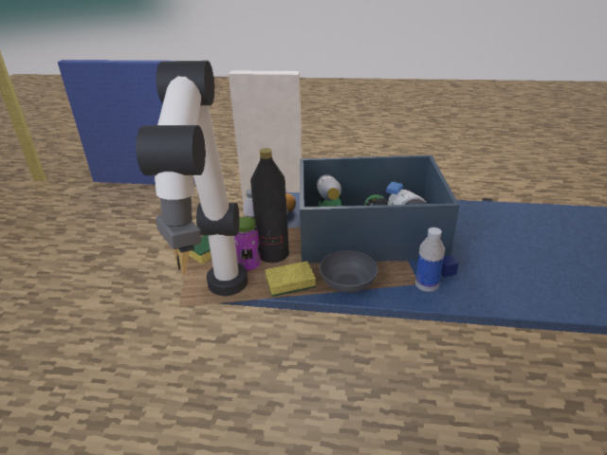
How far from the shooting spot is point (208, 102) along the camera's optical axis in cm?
85.6

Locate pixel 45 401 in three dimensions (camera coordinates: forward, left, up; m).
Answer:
(1.908, 1.032, -0.695)

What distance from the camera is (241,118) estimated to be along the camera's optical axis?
2.739m

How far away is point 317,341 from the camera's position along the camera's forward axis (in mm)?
2135

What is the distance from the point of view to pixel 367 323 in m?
2.220

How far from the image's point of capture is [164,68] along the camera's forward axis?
32.78 inches

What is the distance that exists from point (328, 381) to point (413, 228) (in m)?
0.971

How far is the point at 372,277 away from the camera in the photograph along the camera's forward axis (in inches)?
47.14

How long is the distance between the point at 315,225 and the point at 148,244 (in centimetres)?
185.6

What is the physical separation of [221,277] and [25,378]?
1.372 metres

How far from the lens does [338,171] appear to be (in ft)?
4.792

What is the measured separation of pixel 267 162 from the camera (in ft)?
3.819

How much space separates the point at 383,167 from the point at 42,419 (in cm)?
160.2

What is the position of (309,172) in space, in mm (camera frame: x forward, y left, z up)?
(1462, -20, 170)

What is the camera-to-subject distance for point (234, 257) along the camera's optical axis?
3.833 ft

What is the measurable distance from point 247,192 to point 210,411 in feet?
3.277

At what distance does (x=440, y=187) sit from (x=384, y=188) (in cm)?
21.3

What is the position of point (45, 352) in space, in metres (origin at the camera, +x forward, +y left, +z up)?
(2.128, 1.147, -0.556)
